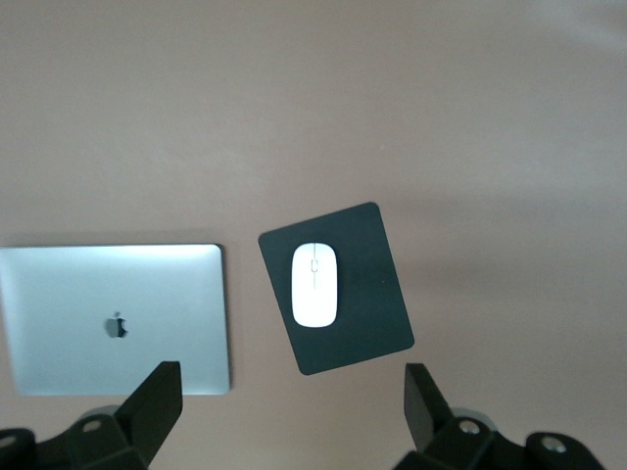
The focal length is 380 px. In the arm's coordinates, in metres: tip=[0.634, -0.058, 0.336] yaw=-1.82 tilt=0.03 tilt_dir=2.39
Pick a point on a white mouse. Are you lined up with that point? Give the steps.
White mouse: pixel (314, 261)
Spot straight below the gripper: (312, 259)
Offset right in the image ≈ 0.003 m
Offset up in the image ≈ -0.003 m
Image right, in the arm's axes = (cos(yaw), sin(yaw)) = (cos(-1.82), sin(-1.82)) = (-0.247, -0.969)
Image up, in the arm's axes = (-sin(yaw), cos(yaw)) = (0.969, -0.247)
Move = offset right · image right + offset up · image up = 0.003 · (-0.247, -0.969) + (-0.003) · (0.969, -0.247) = (-0.004, -0.002) m
Goal = tip + move = (0.634, -0.058) + (-0.004, -0.002) = (0.630, -0.060) m
Distance to move = √((-0.004)² + (-0.002)²) = 0.004 m
Lined up (within 0.02 m)? 0.004 < 0.02, so yes
